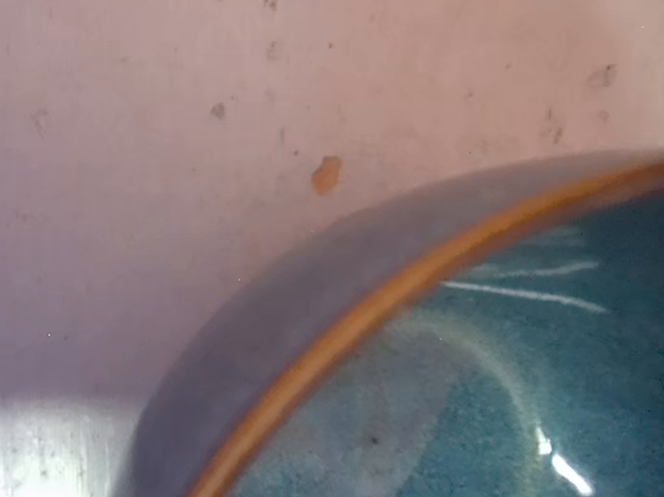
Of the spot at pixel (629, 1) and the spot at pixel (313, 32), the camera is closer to the spot at pixel (313, 32).
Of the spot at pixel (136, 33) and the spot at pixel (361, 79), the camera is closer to the spot at pixel (136, 33).
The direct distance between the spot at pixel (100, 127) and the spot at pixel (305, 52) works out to 1.7 inches.
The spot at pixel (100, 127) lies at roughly 4.7 inches from the camera.
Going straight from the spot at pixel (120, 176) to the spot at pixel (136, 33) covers 1.0 inches.
